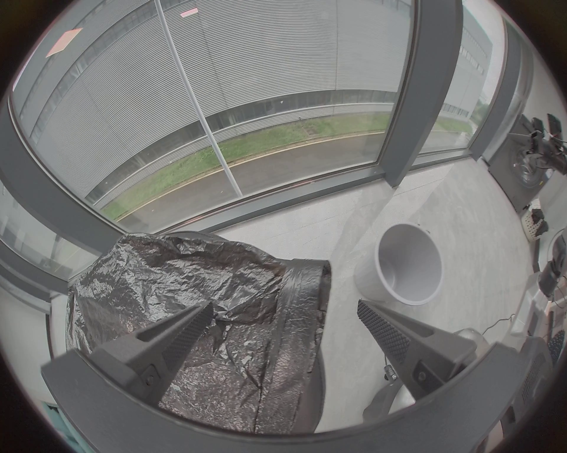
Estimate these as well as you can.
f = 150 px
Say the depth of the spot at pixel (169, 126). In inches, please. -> 12 in
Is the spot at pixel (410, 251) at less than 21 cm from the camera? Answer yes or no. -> no
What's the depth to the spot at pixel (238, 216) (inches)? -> 24 in
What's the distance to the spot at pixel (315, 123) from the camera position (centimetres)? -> 47 cm
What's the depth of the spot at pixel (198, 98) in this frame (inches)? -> 11 in
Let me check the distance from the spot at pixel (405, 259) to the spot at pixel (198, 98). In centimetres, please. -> 78 cm
